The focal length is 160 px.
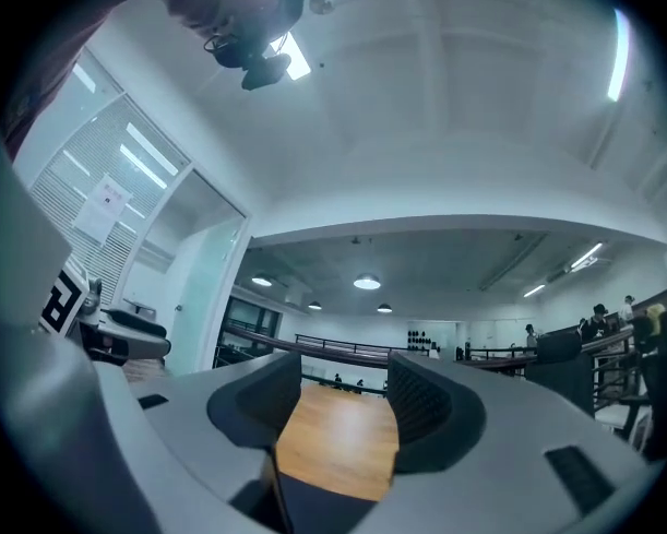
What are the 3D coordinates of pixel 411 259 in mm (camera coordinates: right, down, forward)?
(2151, -219, 4295)

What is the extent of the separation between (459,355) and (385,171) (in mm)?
6839

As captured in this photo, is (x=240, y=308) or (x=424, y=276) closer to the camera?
(x=424, y=276)

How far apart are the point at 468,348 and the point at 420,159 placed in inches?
264.70

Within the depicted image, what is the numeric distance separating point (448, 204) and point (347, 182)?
4.175 ft

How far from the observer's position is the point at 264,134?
223.3 cm

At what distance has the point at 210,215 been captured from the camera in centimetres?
257.1

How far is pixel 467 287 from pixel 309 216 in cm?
626.9

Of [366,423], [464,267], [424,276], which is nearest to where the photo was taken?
[366,423]

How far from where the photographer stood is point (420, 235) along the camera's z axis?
11.204ft

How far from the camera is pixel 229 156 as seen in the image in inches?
75.07

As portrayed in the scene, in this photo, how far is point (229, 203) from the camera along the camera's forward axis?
1.913 meters

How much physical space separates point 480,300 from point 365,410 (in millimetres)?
7126

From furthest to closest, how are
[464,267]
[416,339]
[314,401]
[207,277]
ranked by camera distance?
[416,339]
[464,267]
[207,277]
[314,401]

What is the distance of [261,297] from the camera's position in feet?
19.463

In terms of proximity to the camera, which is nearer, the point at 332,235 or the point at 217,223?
the point at 332,235

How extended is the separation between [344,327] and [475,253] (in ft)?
18.413

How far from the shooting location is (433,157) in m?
1.718

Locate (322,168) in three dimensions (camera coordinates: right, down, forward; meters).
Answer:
(-0.189, -1.586, 2.445)

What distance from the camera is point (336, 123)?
2019 millimetres

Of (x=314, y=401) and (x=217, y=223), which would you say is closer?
(x=314, y=401)

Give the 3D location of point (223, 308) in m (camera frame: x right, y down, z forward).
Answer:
(-1.345, 0.496, 1.783)

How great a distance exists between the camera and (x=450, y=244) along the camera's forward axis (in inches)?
136.07
